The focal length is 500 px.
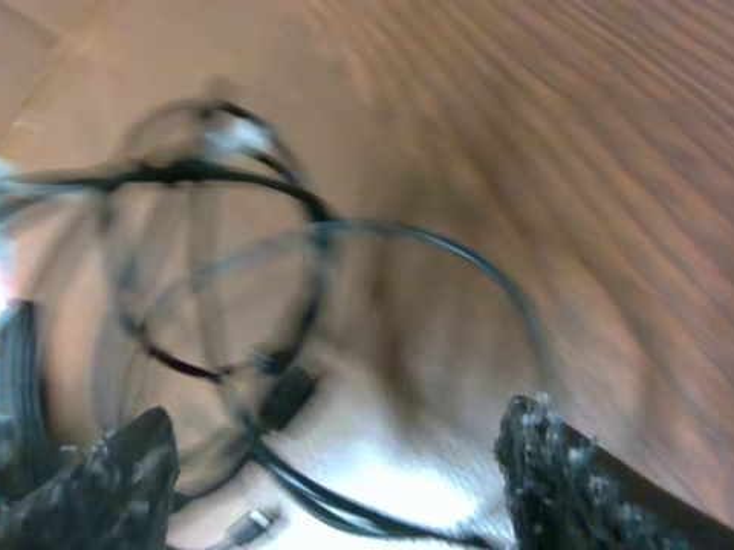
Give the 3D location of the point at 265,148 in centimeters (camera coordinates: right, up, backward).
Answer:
(-7.3, 9.0, -34.8)

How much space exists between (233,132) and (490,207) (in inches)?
8.85

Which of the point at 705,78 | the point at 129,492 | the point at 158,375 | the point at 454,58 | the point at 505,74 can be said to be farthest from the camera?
the point at 158,375

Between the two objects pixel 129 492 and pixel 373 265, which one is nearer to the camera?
pixel 129 492

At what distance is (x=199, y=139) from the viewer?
1.310 ft

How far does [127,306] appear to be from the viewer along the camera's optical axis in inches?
15.34

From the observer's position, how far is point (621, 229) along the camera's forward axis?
0.207 metres

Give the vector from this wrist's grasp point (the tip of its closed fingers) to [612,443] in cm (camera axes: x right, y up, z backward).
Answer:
(9.7, -2.7, -9.3)

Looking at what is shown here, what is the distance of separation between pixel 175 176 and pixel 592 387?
1.142 ft

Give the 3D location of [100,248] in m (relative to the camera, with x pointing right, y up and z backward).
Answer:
(-0.251, 0.025, -0.444)

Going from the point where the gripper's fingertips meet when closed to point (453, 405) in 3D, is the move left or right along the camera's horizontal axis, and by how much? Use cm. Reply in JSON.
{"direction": "right", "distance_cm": 4.6}

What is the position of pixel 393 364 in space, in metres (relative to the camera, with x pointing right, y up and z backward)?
(0.012, -0.044, -0.244)

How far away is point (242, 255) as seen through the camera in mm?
330

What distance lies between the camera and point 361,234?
0.914 ft

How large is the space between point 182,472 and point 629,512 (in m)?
0.297

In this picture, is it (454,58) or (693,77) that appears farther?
(454,58)

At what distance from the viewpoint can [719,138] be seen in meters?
0.197

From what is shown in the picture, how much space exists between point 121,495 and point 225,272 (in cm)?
26.6

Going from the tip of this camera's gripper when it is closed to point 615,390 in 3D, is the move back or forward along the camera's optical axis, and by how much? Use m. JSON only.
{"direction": "forward", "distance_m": 0.097}

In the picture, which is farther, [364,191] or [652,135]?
[364,191]

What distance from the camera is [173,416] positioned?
32.2 centimetres

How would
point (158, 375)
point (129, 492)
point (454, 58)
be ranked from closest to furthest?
1. point (129, 492)
2. point (454, 58)
3. point (158, 375)

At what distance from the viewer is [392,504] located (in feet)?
0.738

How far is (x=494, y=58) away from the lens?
0.262m

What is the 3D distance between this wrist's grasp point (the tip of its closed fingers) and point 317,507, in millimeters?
171

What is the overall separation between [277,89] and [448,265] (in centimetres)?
20.4

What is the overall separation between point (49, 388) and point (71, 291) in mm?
93
